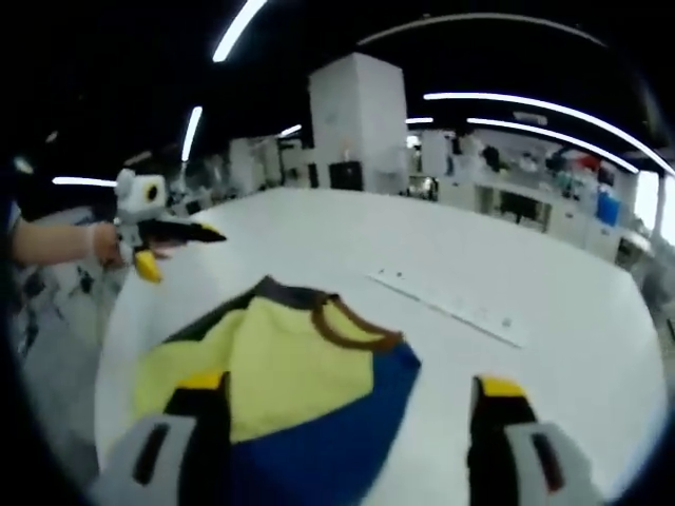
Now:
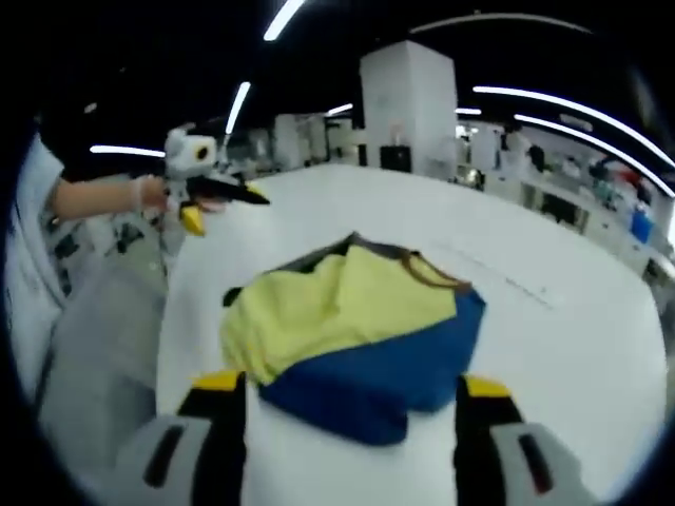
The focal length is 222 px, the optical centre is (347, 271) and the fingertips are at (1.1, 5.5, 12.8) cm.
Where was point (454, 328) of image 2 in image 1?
[370, 407]
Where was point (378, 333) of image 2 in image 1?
[269, 425]
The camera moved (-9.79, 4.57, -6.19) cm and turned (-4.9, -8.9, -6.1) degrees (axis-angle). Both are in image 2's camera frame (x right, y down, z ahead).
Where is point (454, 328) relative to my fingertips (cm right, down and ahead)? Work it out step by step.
Match in image 1: (370, 407)
Lens distortion: too large to triangulate
Estimated depth ≈ 24.5 cm
Right of the camera ≈ 13.2 cm
Down from the camera ≈ 7.0 cm
From the fingertips = (right, down, depth) − fingertips = (13.2, 7.0, 24.5) − (1.1, 5.5, 12.8) = (12.1, 1.5, 11.7) cm
Between the fingers? no
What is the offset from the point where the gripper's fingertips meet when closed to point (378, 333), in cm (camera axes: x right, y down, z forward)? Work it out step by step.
Match in image 1: (269, 425)
Lens distortion: too large to triangulate
Estimated depth ≈ 25.0 cm
Right of the camera ≈ 3.6 cm
Down from the camera ≈ 7.3 cm
From the fingertips = (right, down, depth) − fingertips = (3.6, 7.3, 25.0) − (1.1, 5.5, 12.8) = (2.5, 1.8, 12.2) cm
Between the fingers? no
